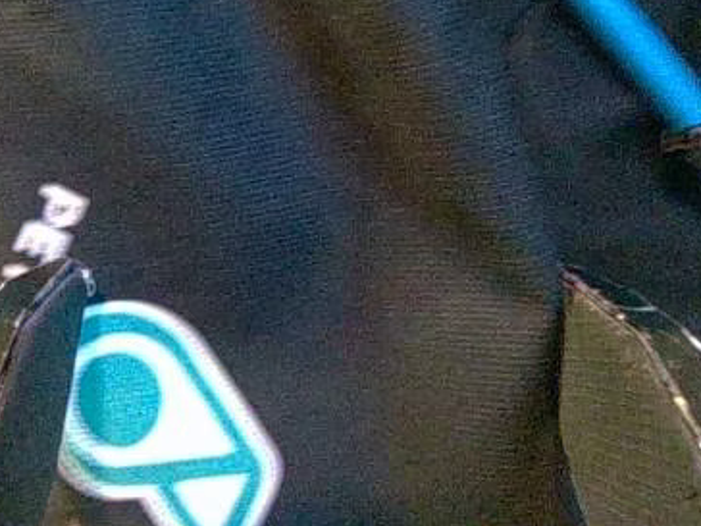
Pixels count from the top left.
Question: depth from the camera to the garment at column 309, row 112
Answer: About 9.9 centimeters

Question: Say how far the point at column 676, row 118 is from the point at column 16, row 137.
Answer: About 9.7 centimeters

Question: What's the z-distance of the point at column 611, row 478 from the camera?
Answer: About 9.2 centimeters

